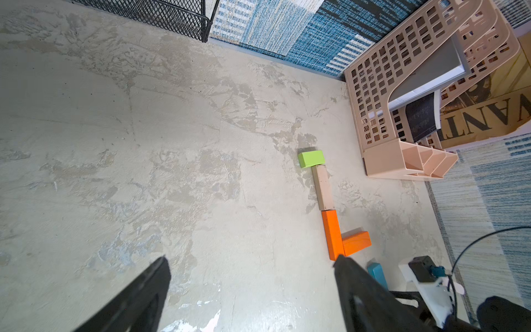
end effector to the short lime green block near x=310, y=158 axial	11.5 inches
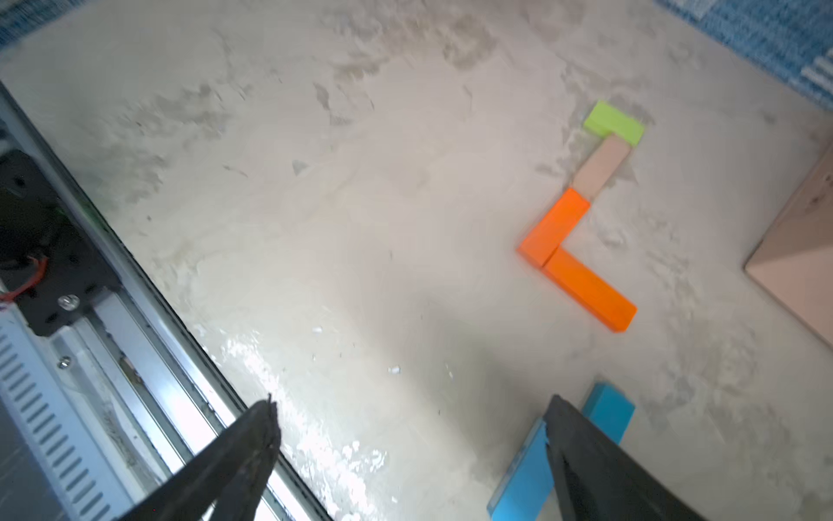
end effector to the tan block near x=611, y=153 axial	11.3 inches
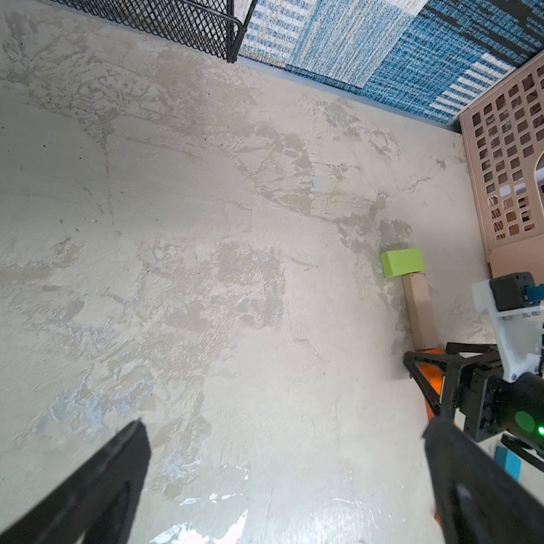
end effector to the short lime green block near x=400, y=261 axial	11.1 inches
